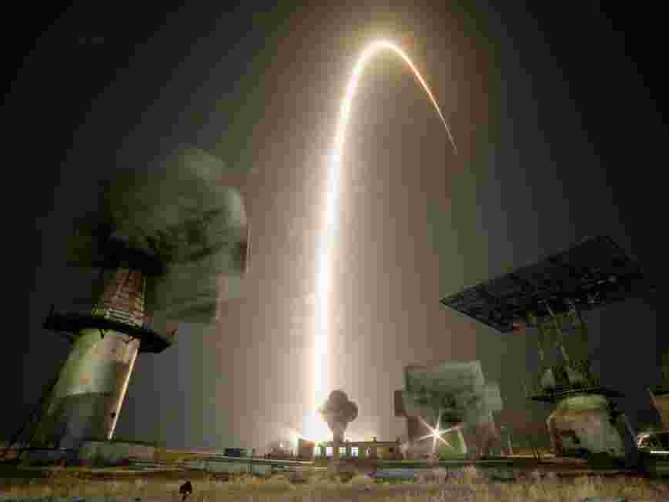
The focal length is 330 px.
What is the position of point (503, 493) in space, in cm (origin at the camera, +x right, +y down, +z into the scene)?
(388, 556, 750)

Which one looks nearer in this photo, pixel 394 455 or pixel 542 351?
pixel 542 351

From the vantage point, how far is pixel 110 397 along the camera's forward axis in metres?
17.5

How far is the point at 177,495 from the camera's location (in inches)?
274

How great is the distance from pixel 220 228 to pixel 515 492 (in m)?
20.5

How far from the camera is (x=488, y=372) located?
67495 mm

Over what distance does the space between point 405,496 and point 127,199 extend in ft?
70.4

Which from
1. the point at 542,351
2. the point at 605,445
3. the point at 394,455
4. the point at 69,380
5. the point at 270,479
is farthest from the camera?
the point at 394,455

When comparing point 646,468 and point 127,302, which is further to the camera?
point 127,302

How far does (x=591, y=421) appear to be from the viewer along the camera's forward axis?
21.6 m

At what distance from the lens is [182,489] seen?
20.7 ft

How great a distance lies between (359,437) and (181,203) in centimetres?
6688

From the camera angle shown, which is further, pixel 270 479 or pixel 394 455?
pixel 394 455

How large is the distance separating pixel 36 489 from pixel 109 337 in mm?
12455

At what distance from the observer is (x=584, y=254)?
71.7ft

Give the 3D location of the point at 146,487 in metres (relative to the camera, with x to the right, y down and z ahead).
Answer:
(-4.49, 5.66, 7.98)

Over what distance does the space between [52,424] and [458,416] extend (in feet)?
111

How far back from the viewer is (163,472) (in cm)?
1126

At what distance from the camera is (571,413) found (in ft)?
75.3

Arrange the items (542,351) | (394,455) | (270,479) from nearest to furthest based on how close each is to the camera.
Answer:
(270,479)
(542,351)
(394,455)

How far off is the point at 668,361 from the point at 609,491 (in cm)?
4711

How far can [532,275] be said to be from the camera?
24312 mm

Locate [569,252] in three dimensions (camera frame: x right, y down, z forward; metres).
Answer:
(15.76, 0.10, 21.87)
